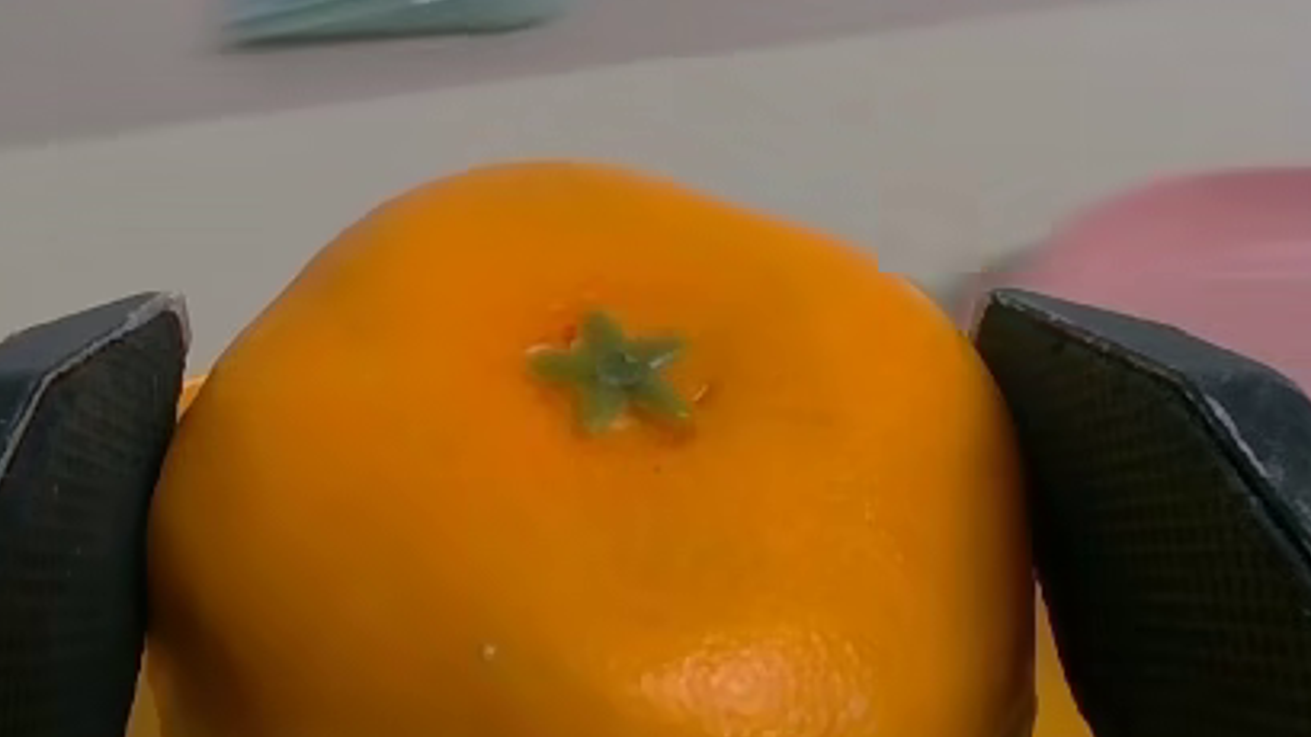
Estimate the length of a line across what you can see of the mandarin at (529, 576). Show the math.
Actual size ≈ 5.8 cm
Edge pixels: (152, 576), (1030, 576)
Size in pixels = 1030 - 152 = 878 px
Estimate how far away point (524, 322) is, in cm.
8.7
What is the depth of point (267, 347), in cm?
9.1
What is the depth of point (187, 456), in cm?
8.6
